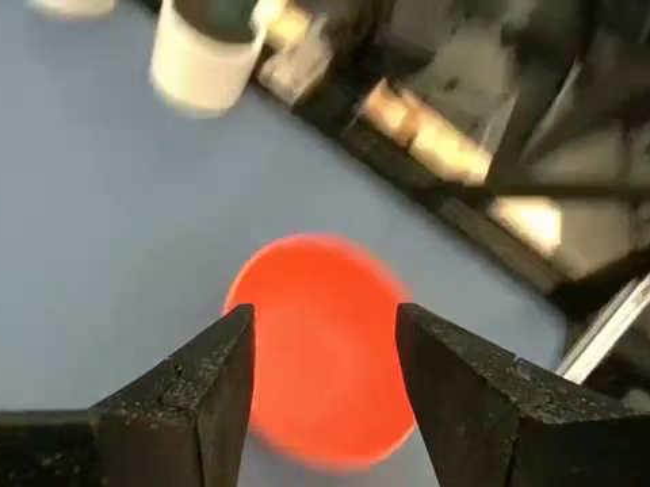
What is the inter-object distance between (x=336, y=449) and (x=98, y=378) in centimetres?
15.8

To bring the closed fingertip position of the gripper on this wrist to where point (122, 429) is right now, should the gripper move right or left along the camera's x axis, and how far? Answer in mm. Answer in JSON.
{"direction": "left", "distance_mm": 18}

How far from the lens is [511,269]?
1.826 feet

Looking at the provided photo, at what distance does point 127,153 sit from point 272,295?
0.17m

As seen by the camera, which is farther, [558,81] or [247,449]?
[247,449]

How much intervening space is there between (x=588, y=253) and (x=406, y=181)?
0.843ft

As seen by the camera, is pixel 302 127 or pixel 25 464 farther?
pixel 302 127

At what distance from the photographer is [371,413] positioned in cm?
31.1

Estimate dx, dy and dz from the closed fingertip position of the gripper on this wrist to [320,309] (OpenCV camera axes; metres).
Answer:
(-0.005, 0.032, 0.241)

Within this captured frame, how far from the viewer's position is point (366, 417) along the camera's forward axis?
12.18 inches

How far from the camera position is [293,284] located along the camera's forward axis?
1.110ft

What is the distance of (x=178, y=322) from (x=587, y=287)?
46.5 cm

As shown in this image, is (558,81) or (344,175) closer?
(558,81)

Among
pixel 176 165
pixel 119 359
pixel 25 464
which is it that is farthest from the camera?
pixel 176 165

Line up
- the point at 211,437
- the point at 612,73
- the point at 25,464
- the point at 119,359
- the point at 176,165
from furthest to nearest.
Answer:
1. the point at 176,165
2. the point at 119,359
3. the point at 612,73
4. the point at 211,437
5. the point at 25,464

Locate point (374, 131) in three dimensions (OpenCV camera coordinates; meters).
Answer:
(0.058, -0.134, 0.536)

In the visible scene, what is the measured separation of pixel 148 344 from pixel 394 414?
17.4 cm

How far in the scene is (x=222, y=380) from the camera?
0.231 ft

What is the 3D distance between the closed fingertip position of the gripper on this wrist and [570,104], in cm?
18.4

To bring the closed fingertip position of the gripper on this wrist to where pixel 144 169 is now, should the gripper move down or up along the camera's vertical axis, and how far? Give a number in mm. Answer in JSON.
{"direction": "up", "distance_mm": 82}

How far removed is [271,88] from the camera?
1.583 feet

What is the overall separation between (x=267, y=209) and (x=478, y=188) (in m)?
0.24

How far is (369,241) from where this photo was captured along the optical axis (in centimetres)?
46.3

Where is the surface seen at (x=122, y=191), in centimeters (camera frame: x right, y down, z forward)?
(-16.1, -4.1, 33.5)

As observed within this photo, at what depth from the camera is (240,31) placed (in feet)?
1.29

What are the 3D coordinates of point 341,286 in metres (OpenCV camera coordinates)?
(0.012, 0.033, 0.344)

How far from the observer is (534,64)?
0.23 m
